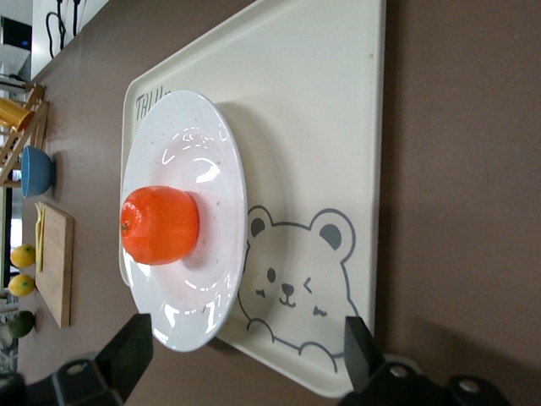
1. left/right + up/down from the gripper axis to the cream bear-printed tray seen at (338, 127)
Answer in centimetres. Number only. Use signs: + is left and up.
-5.2, 10.2
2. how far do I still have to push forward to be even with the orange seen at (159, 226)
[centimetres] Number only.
11.7
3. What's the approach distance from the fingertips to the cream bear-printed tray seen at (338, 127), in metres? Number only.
0.052
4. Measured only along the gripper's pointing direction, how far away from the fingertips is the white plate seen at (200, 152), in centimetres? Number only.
15.5
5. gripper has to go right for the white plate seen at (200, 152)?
No.
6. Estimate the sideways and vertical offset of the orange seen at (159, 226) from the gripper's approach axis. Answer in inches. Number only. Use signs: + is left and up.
3.3, 1.1
